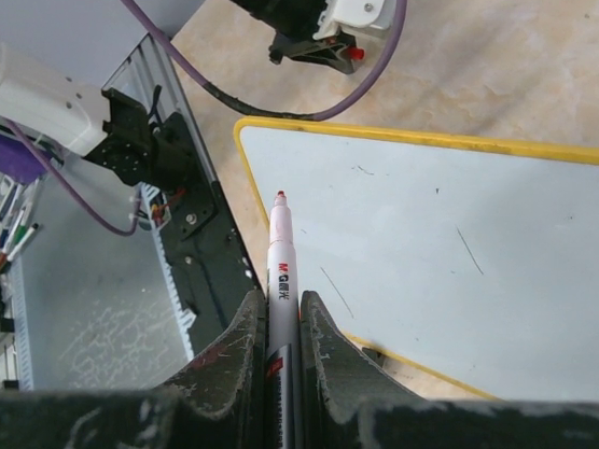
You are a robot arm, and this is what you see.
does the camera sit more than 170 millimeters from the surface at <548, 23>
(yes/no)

Yes.

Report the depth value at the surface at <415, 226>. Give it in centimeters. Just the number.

28.4

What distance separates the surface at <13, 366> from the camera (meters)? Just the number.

0.791

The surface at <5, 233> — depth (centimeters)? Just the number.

92.0

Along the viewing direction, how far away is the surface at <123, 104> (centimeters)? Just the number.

54.4

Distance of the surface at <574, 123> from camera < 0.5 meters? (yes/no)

Yes.

